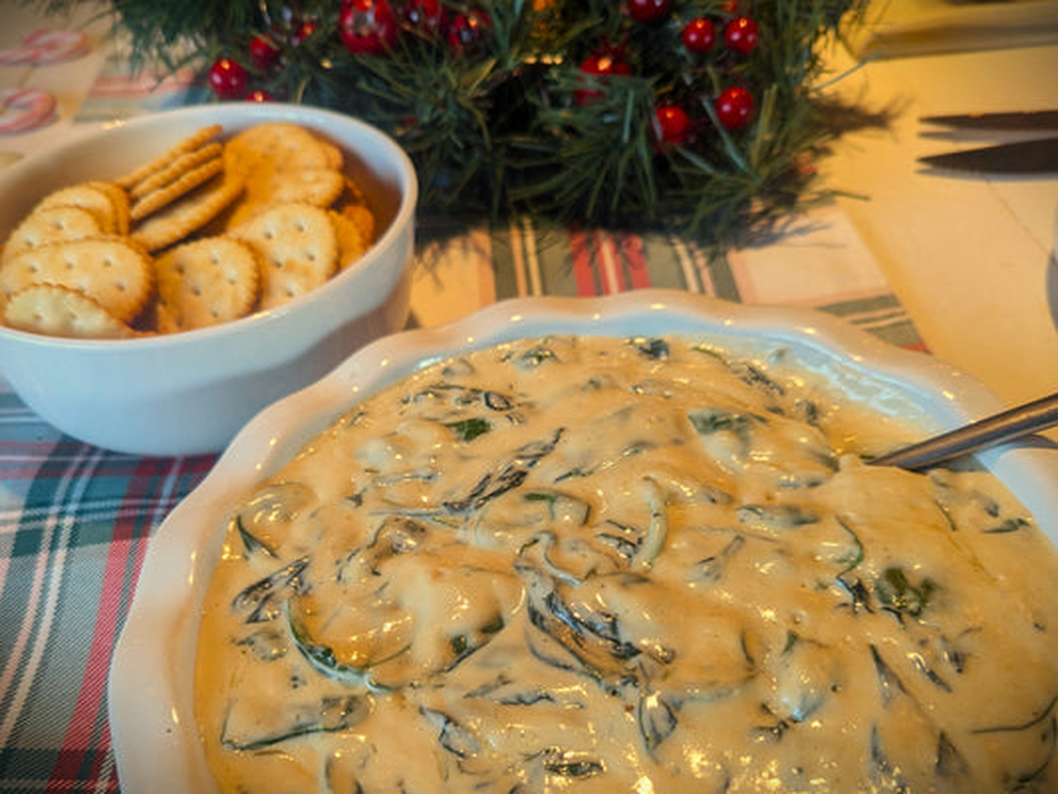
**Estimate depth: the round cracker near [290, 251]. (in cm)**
About 53.5 cm

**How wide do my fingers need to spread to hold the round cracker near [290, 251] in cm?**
About 4.5 cm

